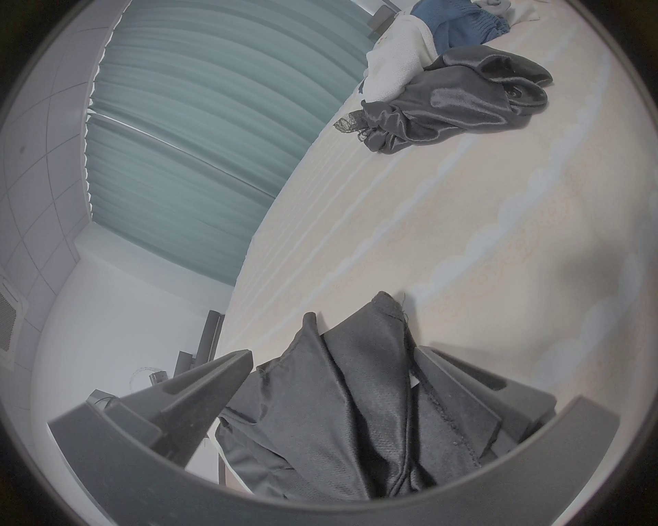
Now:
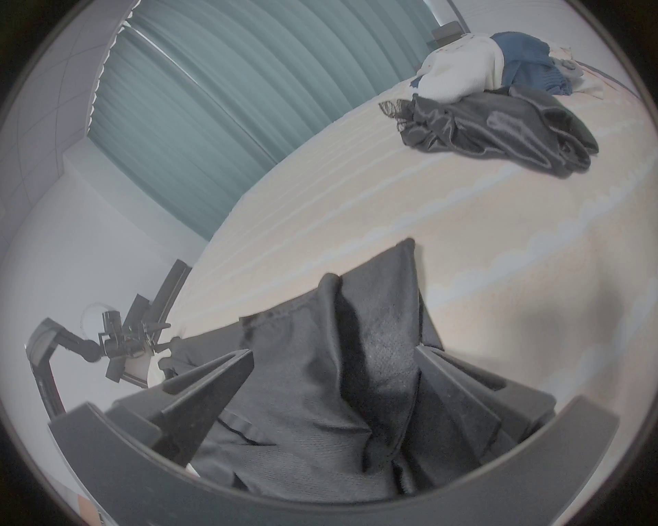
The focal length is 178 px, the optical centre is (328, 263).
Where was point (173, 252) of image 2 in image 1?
[204, 305]
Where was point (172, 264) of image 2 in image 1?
[206, 316]
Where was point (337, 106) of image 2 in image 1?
[313, 129]
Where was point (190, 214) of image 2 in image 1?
[210, 266]
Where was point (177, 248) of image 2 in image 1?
[207, 300]
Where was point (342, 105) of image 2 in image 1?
[317, 126]
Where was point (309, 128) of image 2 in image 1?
[294, 157]
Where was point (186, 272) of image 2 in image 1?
[220, 320]
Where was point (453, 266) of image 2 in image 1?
[430, 261]
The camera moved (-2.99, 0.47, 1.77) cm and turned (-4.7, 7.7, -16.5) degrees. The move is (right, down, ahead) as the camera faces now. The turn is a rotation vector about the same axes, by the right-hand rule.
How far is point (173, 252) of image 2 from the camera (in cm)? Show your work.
Match in image 1: (204, 305)
Lens distortion: too large to triangulate
Depth ≈ 182.2 cm
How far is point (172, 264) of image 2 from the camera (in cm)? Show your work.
Match in image 1: (206, 316)
Lens distortion: too large to triangulate
Depth ≈ 179.3 cm
